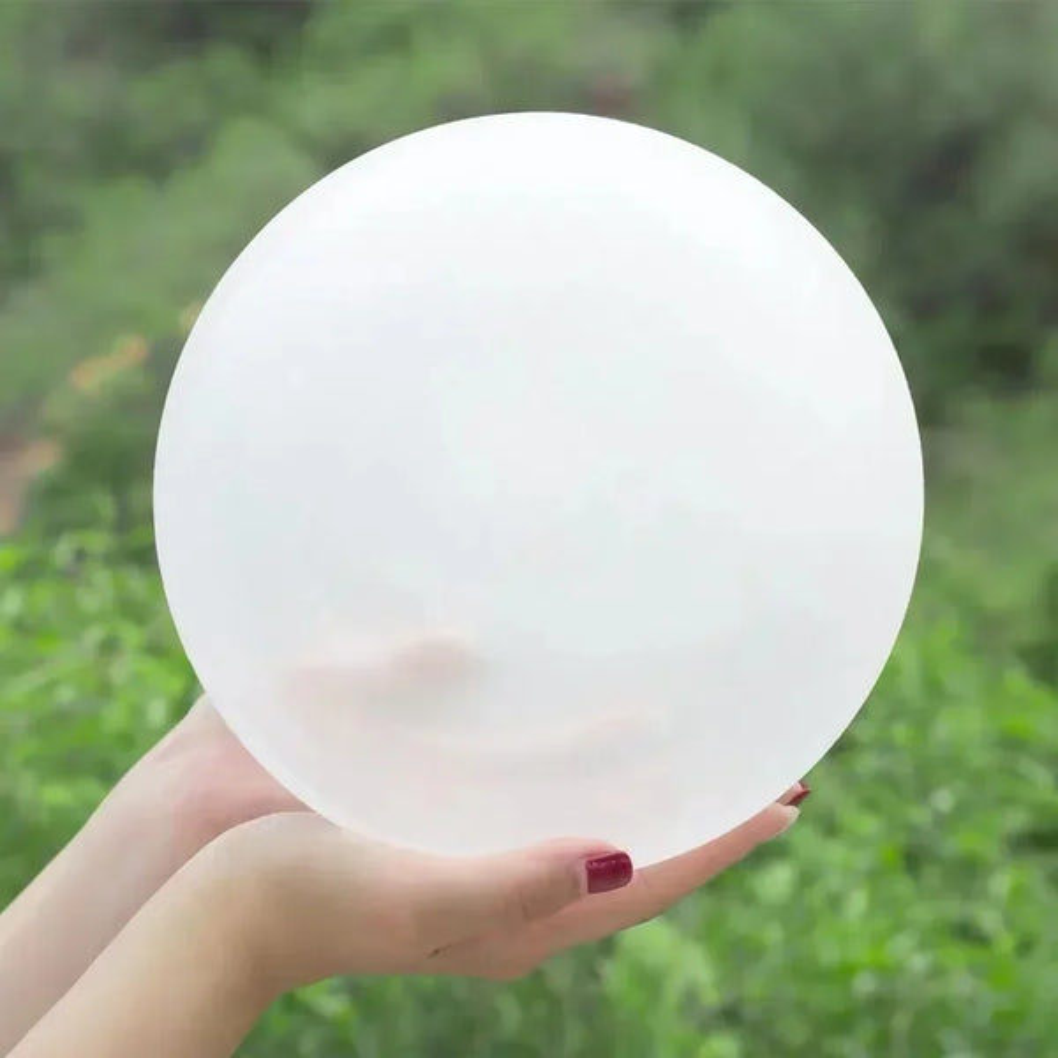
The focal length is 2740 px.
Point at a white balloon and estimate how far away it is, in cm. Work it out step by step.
Location: (536, 489)
Edges: (156, 499), (917, 484)
Apparent span = sqrt((917 - 156)^2 + (499 - 484)^2) = 761 px
Real span: about 22.3 cm
Distance = focal length * real span / apparent span = 2740 * 22.3 / 761 = 80.3 cm
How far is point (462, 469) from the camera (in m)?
0.783
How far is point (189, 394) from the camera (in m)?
0.832
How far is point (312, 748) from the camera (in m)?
0.826
